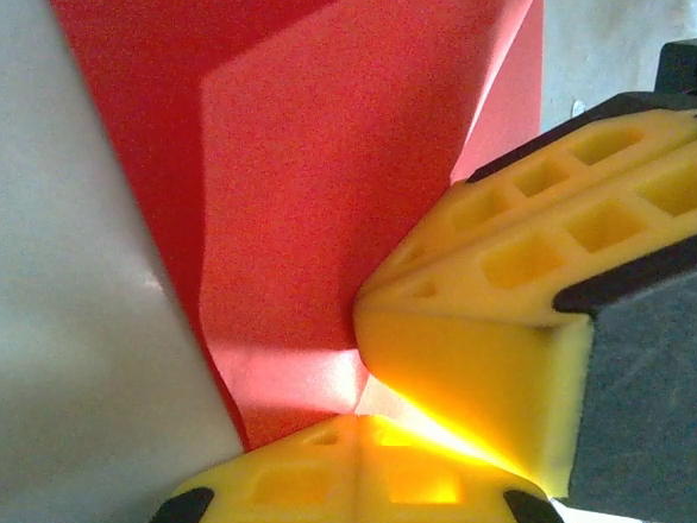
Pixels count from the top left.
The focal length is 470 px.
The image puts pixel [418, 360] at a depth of 3 inches.
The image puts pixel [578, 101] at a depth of 5 inches.
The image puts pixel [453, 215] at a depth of 3 inches.
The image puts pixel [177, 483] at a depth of 3 inches.
